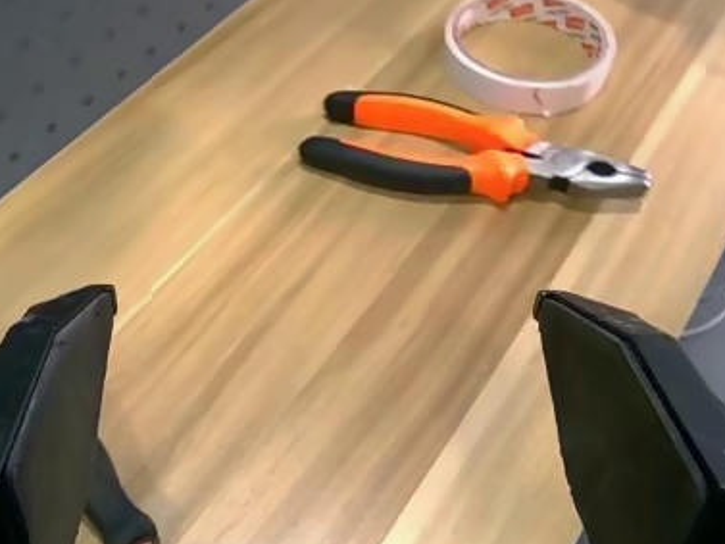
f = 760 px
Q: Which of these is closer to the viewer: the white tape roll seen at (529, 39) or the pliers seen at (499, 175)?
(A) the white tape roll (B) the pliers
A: B
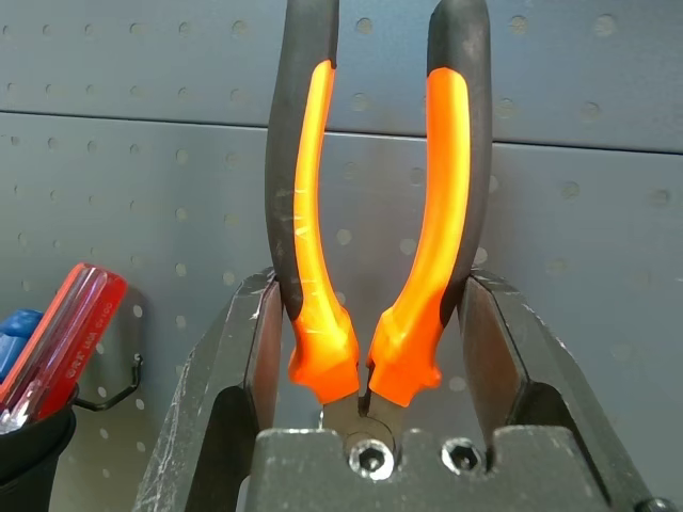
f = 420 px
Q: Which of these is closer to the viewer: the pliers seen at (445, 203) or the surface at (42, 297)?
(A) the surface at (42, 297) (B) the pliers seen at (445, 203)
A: B
